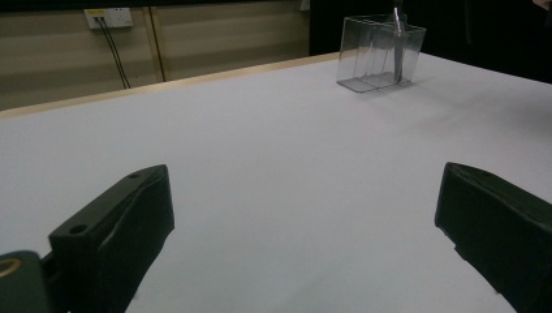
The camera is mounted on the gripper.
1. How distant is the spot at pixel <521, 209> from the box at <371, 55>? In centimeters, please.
38.8 centimeters
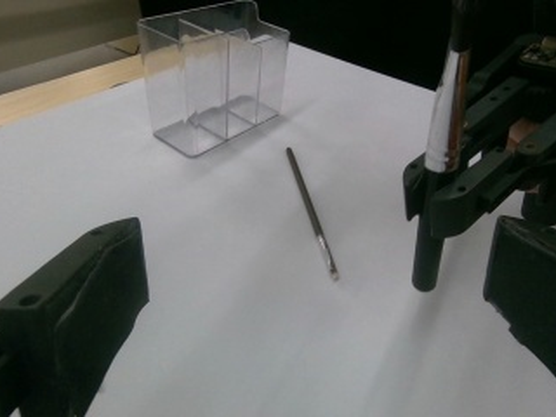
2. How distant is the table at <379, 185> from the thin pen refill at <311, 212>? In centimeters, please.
8.1 centimeters
